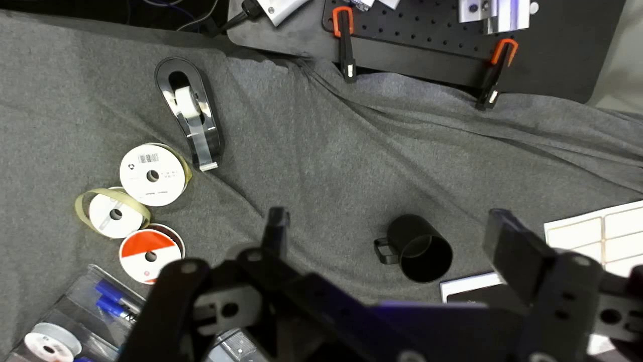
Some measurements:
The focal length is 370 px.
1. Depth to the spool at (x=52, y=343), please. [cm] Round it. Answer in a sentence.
The spool at (x=52, y=343) has a depth from the camera of 59 cm.
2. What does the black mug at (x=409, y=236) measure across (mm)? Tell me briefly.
Edge to edge, the black mug at (x=409, y=236) spans 118 mm.
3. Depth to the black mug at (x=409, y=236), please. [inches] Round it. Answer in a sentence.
In this image, the depth of the black mug at (x=409, y=236) is roughly 23 in.
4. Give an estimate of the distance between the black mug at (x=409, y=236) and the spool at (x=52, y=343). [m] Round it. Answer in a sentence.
Measured point to point, the black mug at (x=409, y=236) and the spool at (x=52, y=343) are 0.59 m apart.
